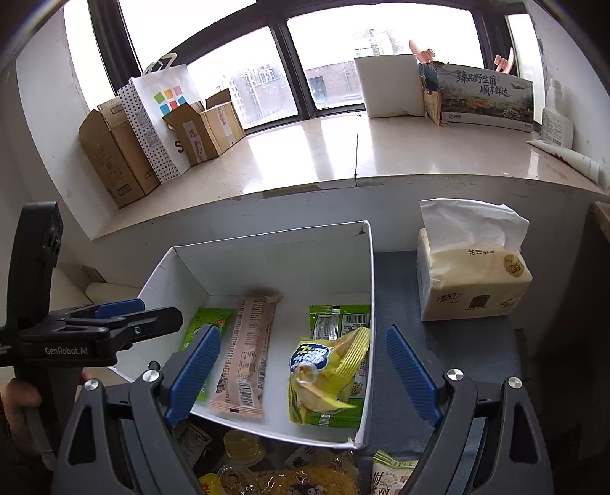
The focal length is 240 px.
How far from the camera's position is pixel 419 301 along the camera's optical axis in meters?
0.279

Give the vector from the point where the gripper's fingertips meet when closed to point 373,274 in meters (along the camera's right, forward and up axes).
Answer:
(0.057, 0.052, 0.028)

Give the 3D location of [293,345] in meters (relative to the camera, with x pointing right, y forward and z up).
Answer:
(-0.009, 0.285, -0.103)

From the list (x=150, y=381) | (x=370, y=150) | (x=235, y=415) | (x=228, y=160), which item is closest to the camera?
(x=150, y=381)

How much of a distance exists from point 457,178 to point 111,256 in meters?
0.952

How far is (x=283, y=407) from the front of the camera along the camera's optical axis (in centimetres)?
23.0

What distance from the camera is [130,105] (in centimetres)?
45.6

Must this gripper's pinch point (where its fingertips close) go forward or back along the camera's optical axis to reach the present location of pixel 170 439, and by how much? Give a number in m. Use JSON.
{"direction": "back", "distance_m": 0.086}

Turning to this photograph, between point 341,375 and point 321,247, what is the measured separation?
14.2cm

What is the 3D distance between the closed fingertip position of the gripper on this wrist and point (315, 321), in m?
0.167

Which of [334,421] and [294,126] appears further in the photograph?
[294,126]

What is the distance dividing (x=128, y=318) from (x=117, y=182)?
0.810 m

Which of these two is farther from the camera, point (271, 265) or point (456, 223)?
point (271, 265)

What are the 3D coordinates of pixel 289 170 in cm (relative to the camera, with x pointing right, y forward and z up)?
(-1.9, 37.2, 15.6)

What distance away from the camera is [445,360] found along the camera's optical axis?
0.701ft

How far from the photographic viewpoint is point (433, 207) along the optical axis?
0.211m

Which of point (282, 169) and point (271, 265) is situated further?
point (282, 169)

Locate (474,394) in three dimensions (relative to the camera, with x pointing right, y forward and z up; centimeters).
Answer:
(5.8, 5.3, -4.4)

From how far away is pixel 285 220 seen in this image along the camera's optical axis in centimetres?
36.6

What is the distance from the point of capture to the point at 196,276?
36.0cm

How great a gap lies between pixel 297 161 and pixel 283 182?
8.0cm

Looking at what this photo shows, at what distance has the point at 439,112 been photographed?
367 mm

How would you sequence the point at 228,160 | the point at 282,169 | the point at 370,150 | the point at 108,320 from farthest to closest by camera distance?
the point at 228,160
the point at 282,169
the point at 370,150
the point at 108,320

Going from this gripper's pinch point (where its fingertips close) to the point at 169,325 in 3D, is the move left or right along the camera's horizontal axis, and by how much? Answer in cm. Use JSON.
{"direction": "left", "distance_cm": 9.3}

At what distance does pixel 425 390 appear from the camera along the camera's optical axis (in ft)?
0.217

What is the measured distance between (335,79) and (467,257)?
0.741 meters

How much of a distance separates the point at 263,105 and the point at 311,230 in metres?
0.747
